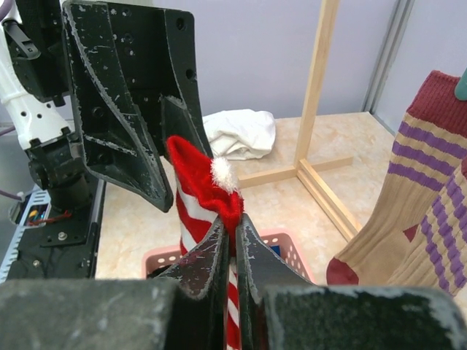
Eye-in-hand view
The maroon sock cuff at (454, 114): move left or right to align with the gripper?
Left.

Horizontally, is the gripper to the left or right of the striped sock at (439, 131) in the frame?
Left.

